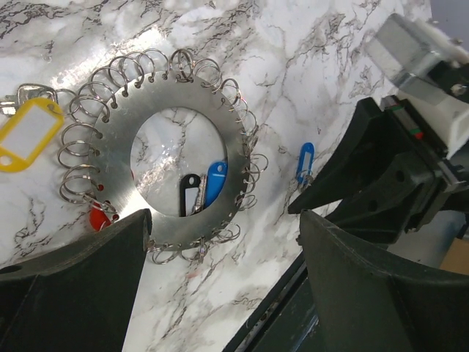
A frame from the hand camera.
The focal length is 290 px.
lateral offset of the bare silver key near 28,91 from the gripper fingers?
A. left 11.6 centimeters
B. right 11.6 centimeters
-> A
In the approach direction, what's the distance between the fingertips and the bare silver key near 28,91?
A. 3.7 centimeters
B. 6.6 centimeters
-> B
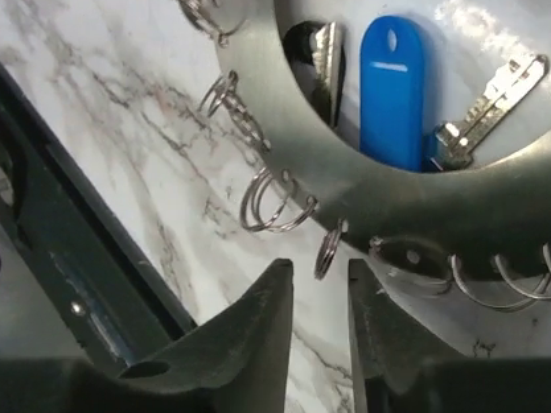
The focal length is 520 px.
lateral offset of the bare silver key near 514,81 from the gripper fingers?
A. right 4.4 centimeters
B. left 4.4 centimeters
-> A
In the approach direction, what's the distance between the fingertips and the bare silver key near 514,81?
-> 1.1 centimeters.
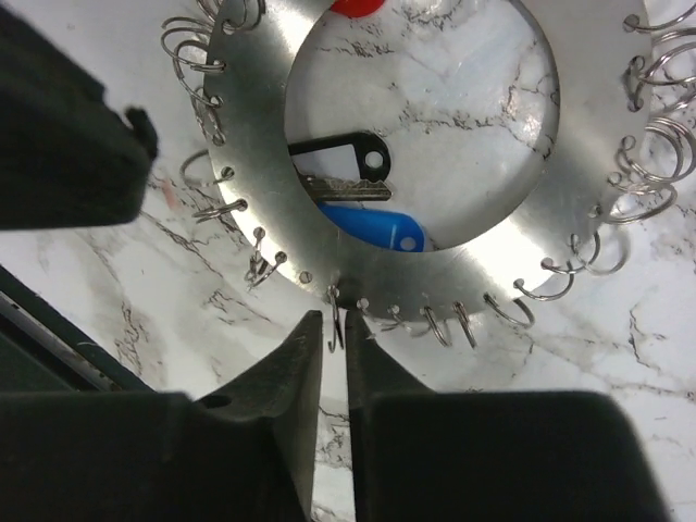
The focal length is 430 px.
lateral offset of the bare silver key from the gripper fingers?
-> Left 0.3 centimeters.
In the approach direction, what's the distance between the fingertips and the bare silver key?
A. 4.0 centimeters
B. 1.9 centimeters
-> A
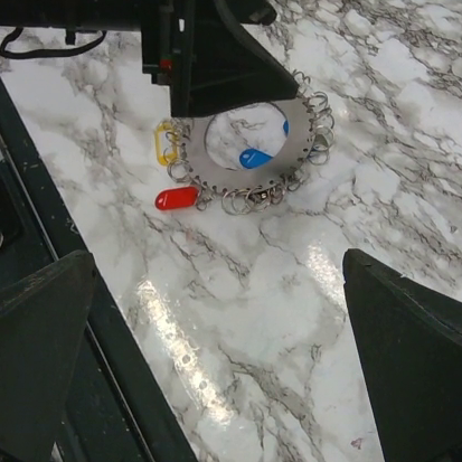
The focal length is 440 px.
lateral offset of the red-headed key near 171,199 from the gripper fingers?
A. left 5.2 centimeters
B. right 5.2 centimeters
-> A
In the approach direction, what's the distance between the fingertips and the red-headed key near 171,199?
A. 19.8 centimeters
B. 11.9 centimeters
-> A
